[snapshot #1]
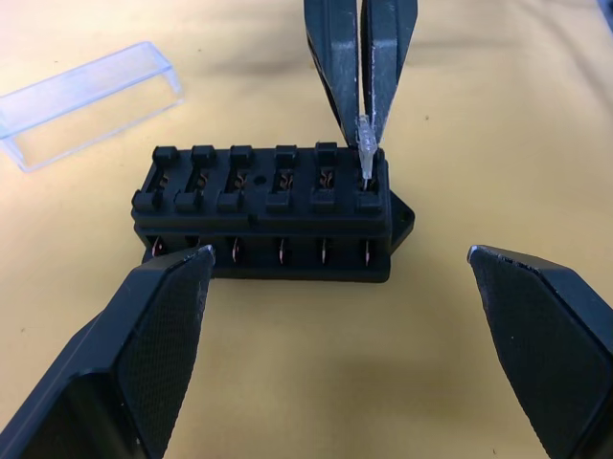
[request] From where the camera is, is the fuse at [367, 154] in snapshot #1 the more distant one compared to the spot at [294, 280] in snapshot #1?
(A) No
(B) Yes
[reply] A
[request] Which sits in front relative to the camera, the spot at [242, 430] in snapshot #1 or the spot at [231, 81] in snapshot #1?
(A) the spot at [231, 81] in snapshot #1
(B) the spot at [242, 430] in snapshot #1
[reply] B
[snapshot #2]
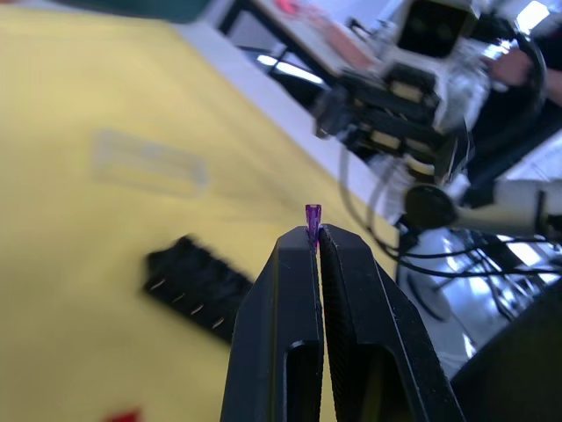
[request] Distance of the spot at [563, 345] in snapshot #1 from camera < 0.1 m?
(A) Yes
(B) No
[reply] A
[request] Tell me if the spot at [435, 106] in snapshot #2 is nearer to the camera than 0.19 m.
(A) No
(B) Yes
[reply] A
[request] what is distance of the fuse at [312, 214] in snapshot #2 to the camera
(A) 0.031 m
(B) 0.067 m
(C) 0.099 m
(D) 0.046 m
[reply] C
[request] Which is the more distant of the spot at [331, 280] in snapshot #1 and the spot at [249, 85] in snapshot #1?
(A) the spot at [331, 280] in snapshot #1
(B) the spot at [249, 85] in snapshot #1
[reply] B
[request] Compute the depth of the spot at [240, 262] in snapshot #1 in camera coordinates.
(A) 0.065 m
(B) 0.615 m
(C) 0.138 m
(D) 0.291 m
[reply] C
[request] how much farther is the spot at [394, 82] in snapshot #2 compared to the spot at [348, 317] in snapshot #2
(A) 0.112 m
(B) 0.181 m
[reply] B
